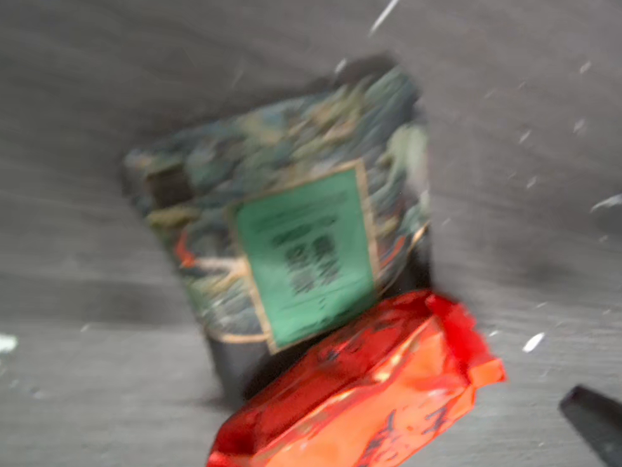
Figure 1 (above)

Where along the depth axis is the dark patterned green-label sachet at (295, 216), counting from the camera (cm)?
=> 11.2 cm
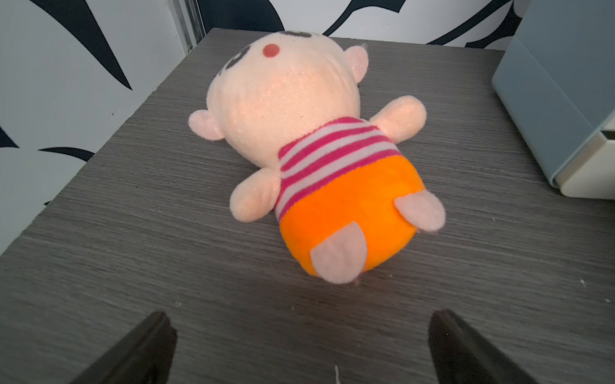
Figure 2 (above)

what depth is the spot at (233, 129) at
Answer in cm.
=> 17.8 cm
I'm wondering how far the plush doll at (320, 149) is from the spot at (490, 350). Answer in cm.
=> 11.2 cm
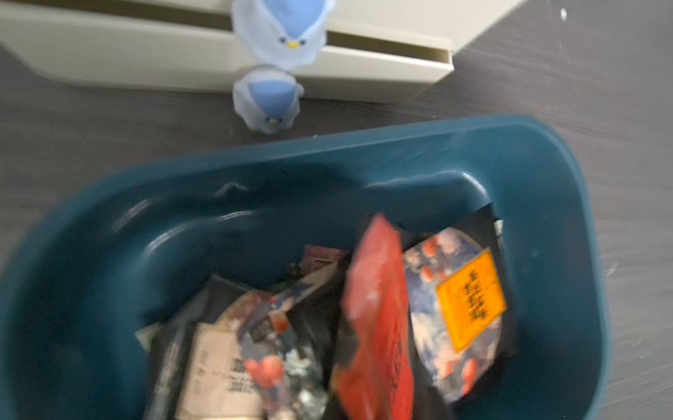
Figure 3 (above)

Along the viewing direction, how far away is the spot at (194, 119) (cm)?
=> 17.5 cm
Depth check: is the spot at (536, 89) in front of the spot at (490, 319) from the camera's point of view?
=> no
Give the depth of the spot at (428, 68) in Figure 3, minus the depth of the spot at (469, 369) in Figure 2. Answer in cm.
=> 8.3 cm
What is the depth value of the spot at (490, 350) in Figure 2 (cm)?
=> 7.3 cm
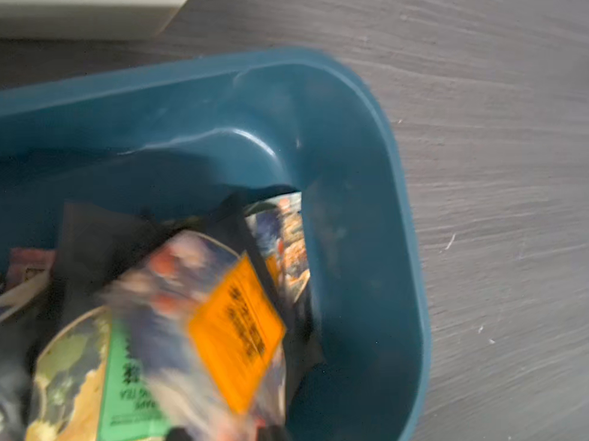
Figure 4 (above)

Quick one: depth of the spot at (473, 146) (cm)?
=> 32.9 cm
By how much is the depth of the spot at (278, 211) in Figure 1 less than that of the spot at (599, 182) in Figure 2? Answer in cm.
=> 8.8 cm
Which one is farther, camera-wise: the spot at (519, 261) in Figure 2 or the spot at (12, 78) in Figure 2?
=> the spot at (12, 78) in Figure 2
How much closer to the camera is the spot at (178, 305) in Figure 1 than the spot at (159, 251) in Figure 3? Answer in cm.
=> 4.2 cm
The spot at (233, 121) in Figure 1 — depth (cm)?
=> 10.3 cm
